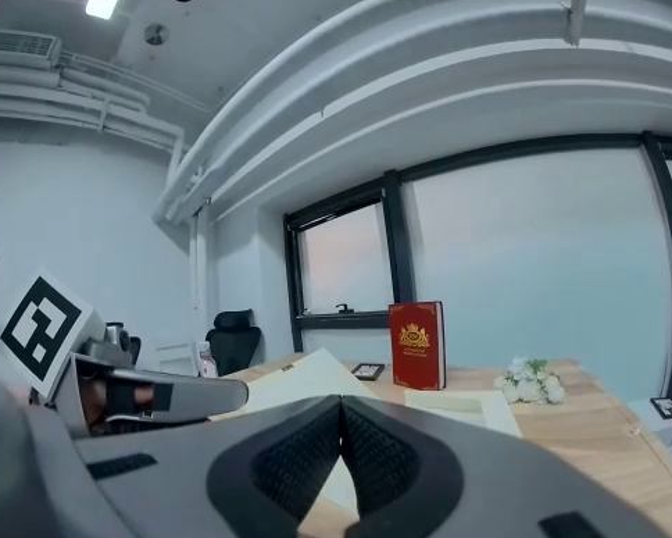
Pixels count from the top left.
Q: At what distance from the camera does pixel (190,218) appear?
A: about 1.771 m
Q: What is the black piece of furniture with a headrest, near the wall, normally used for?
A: Sitting on
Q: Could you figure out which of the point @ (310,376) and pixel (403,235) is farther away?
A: pixel (403,235)
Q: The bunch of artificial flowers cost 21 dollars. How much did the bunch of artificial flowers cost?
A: 21 dollars
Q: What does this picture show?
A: A wide-angle view past gripper jaws of a wooden table holding an upright red book, white flowers and pale sheets, in a room with windows and exposed ceiling pipes.
